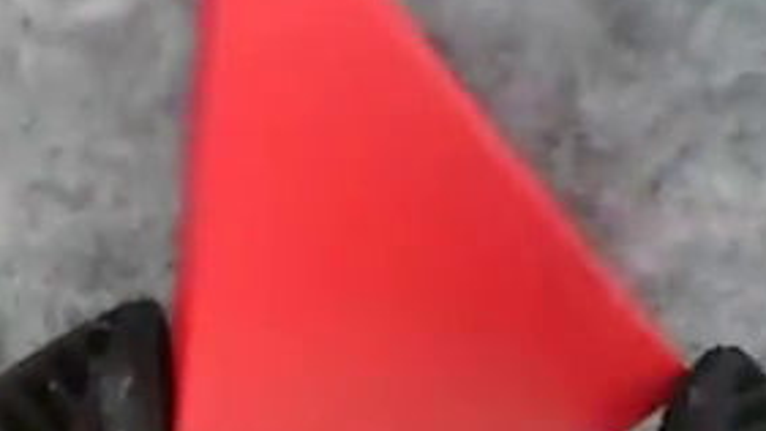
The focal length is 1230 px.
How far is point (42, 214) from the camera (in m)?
0.108
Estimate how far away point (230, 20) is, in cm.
9.6
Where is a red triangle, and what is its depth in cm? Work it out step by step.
Location: (407, 336)
Opposite edges: (180, 288), (652, 327)
Size in the image = sqrt((652 - 180)**2 + (327 - 288)**2) = 474 px
Actual size ~ 4.3 cm
Depth = focal length * actual size / size in the image = 1230 * 4.3 / 474 = 11.2 cm
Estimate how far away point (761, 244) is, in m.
0.120
